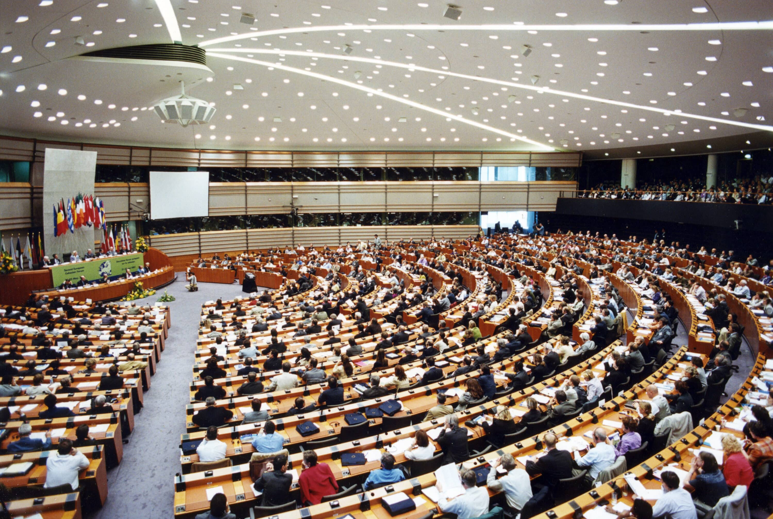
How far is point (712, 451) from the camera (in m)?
5.641
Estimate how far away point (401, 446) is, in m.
6.227
